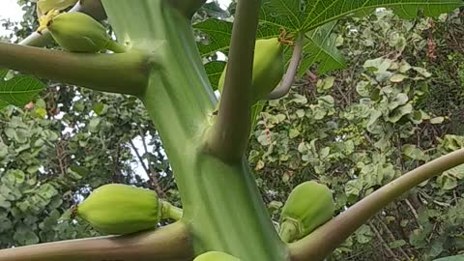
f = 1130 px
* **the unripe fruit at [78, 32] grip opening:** 36 mm
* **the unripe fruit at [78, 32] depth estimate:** 1011 mm
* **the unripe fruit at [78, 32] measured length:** 80 mm
